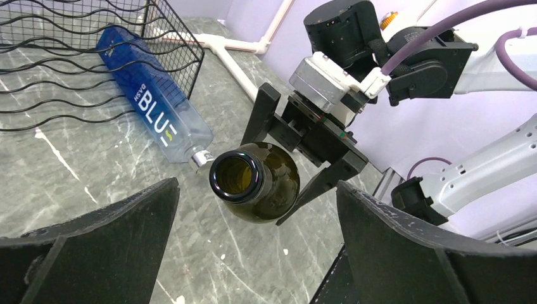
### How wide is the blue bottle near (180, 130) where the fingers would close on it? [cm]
7.4

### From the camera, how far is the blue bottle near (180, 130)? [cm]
38.1

